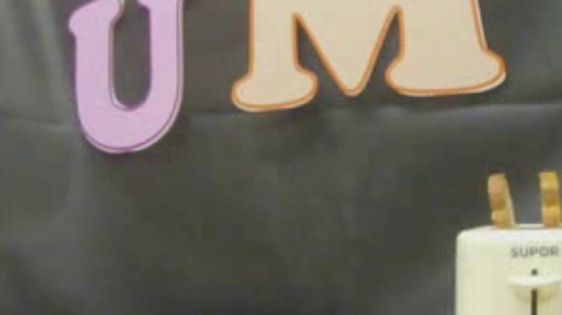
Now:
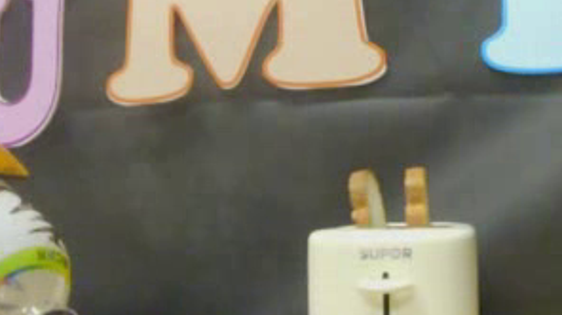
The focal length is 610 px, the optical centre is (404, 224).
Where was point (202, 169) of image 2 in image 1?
[326, 173]
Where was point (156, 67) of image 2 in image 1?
[281, 74]
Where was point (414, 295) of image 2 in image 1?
[560, 290]
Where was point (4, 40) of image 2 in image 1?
[119, 47]
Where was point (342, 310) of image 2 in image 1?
[491, 305]
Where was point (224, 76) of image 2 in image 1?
[349, 83]
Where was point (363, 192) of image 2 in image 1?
[500, 195]
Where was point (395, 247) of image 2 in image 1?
[543, 246]
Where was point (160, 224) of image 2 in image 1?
[287, 225]
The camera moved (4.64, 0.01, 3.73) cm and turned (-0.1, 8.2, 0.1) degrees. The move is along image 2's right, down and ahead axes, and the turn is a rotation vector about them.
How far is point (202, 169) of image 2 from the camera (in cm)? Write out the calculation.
In image 1: (326, 173)
Lens distortion: too large to triangulate
Estimated depth: about 78.5 cm
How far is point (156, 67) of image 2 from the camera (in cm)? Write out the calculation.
In image 1: (281, 74)
Lens distortion: too large to triangulate
Estimated depth: about 78.0 cm
